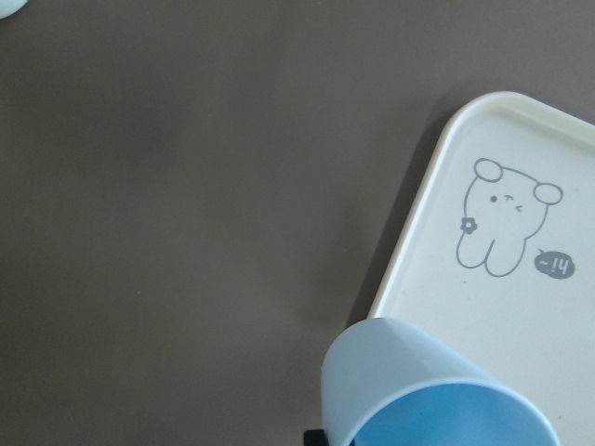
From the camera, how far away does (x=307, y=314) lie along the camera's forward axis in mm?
256

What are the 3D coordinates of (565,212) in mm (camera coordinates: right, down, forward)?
(163, -8, 263)

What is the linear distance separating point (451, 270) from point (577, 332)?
0.099m

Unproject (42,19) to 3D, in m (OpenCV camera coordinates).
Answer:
(-0.128, -0.103, 0.214)

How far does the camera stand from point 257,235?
245mm

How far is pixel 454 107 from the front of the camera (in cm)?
24.6

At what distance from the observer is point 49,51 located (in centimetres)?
21.7

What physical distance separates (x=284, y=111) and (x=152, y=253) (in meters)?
0.106

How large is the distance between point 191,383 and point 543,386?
0.225 m

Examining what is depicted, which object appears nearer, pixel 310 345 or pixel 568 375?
pixel 310 345

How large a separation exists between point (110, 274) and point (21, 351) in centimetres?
6.6

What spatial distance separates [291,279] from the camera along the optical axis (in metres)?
0.251

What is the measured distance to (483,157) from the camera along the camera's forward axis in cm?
25.1

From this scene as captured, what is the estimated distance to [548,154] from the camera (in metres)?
0.255

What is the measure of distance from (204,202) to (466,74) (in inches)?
6.42

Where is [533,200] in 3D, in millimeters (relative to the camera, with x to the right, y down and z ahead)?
(141, -15, 259)

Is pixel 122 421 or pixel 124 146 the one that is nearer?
pixel 124 146

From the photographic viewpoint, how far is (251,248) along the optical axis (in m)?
0.246

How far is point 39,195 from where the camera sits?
22.8 centimetres

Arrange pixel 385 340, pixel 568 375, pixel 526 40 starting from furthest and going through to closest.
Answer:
1. pixel 568 375
2. pixel 526 40
3. pixel 385 340

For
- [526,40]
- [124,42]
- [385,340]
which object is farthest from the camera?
[526,40]

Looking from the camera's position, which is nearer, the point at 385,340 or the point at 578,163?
the point at 385,340

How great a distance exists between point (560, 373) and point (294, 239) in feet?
0.647
